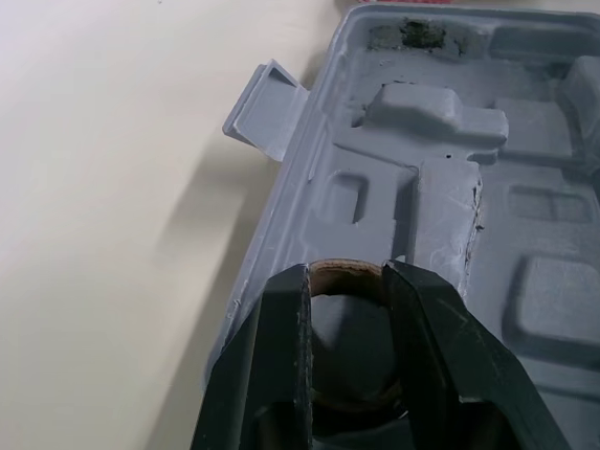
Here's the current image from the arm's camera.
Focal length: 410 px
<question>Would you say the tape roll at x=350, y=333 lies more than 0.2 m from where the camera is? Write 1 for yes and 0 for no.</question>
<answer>0</answer>
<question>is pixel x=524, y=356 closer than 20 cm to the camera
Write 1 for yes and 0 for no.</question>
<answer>1</answer>
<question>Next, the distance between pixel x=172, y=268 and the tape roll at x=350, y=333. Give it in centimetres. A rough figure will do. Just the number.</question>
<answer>7</answer>
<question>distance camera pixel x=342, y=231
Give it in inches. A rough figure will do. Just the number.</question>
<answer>5</answer>
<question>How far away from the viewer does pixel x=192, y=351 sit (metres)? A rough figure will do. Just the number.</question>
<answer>0.12</answer>
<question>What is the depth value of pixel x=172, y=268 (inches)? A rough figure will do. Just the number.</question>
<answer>6</answer>
